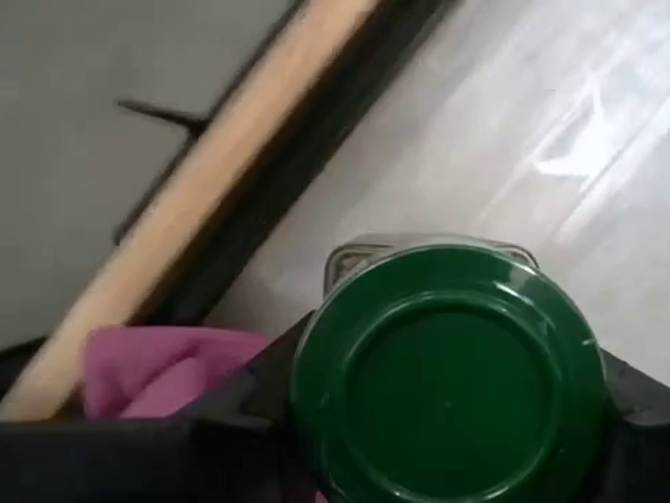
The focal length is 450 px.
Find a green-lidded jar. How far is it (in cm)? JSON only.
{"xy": [447, 380], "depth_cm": 6.6}
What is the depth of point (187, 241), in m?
0.175
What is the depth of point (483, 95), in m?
0.177
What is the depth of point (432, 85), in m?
0.178
